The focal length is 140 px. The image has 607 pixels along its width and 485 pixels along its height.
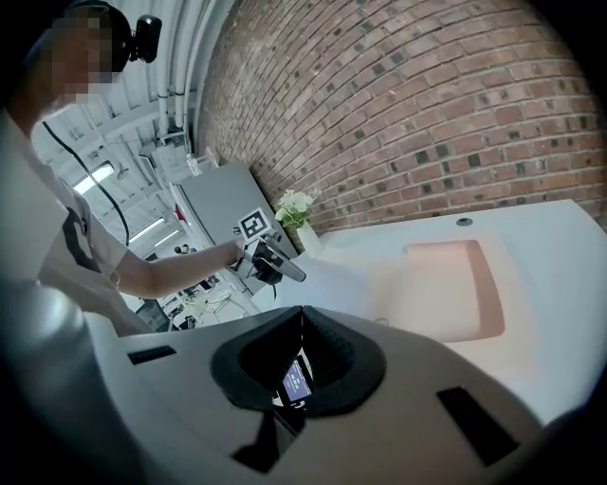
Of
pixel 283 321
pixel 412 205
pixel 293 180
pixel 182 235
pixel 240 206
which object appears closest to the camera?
pixel 283 321

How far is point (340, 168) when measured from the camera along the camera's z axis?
0.626 metres

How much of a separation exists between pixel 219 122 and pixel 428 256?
1782mm

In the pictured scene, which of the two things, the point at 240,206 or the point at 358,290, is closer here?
the point at 358,290

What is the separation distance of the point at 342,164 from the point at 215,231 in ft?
2.740

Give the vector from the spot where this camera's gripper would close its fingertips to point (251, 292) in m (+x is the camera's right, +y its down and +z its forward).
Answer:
(-0.356, 0.322, 0.824)

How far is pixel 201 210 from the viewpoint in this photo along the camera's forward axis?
0.792 m

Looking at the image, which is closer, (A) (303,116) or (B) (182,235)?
(A) (303,116)

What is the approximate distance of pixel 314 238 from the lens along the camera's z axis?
0.624 metres

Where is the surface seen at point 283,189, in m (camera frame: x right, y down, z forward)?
(-0.150, -0.346, 0.989)

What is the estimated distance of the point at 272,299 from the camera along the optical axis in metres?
0.538

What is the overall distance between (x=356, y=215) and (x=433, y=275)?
495 millimetres

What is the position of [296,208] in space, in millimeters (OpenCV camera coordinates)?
(-28, -107, 513)

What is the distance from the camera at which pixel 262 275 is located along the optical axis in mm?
341

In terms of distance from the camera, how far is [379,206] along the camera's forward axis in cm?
60.2

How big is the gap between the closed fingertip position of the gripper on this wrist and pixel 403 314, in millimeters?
264

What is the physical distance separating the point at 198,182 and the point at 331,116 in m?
0.876

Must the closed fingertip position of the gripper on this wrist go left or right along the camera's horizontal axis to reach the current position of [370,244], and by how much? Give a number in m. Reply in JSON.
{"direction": "right", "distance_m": 0.267}

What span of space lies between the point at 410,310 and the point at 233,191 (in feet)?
3.657

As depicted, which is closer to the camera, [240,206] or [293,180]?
[293,180]

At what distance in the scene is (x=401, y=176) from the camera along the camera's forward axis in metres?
0.471

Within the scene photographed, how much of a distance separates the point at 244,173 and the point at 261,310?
0.966m

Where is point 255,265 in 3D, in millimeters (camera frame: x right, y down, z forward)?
(-111, 63, 316)

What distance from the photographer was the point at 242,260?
1.044 feet

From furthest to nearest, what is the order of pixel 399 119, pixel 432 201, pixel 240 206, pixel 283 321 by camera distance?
pixel 240 206 → pixel 432 201 → pixel 399 119 → pixel 283 321

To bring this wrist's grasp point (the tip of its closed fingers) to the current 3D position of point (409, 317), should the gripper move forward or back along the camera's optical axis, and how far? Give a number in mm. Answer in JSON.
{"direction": "forward", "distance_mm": 116}

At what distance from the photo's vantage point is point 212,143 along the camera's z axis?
4.386 feet
